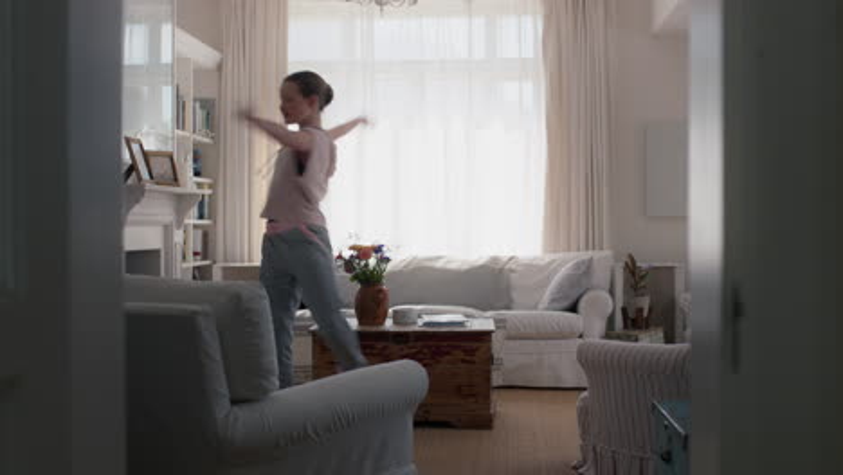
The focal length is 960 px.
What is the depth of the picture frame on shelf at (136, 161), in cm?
518.8
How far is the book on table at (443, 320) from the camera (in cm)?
476.2
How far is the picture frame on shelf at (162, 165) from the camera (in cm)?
550.8
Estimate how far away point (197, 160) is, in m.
7.072
